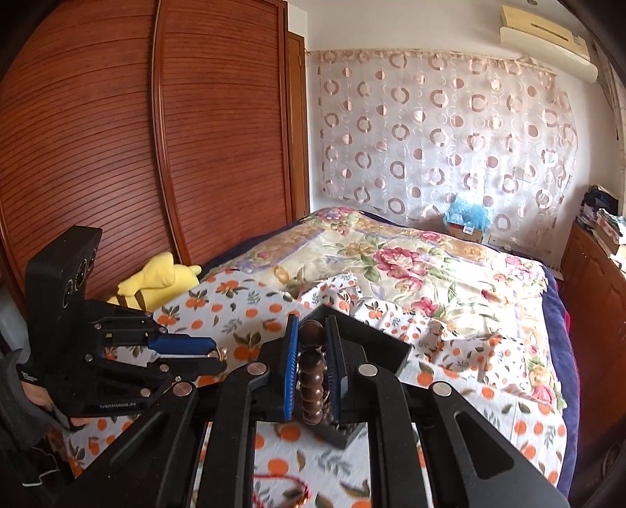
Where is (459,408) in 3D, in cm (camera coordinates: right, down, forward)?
(4.6, 4.5, 5.4)

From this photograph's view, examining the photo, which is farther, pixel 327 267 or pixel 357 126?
pixel 357 126

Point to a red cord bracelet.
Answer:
[282,491]

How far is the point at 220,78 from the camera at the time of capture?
74.2cm

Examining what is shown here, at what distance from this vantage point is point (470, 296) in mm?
790

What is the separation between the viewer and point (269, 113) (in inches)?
40.96

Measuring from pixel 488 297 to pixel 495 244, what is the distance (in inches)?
43.18

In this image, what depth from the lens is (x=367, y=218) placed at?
1.405m

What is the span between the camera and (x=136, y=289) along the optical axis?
1.846 feet

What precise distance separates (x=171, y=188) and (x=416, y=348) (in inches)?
38.94

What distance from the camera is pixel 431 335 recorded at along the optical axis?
0.630 meters

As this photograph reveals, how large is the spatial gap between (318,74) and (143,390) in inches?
95.97

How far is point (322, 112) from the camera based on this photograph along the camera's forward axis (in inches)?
75.23

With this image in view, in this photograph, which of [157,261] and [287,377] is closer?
[287,377]

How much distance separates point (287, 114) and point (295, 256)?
792mm

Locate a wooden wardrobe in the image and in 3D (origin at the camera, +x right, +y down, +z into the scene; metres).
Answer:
(137,137), at (-0.624, -0.453, 0.605)

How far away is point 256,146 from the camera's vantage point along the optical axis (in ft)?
3.471

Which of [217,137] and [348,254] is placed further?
[348,254]

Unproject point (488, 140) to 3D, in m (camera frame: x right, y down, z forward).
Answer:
(1.315, -0.918, 1.251)
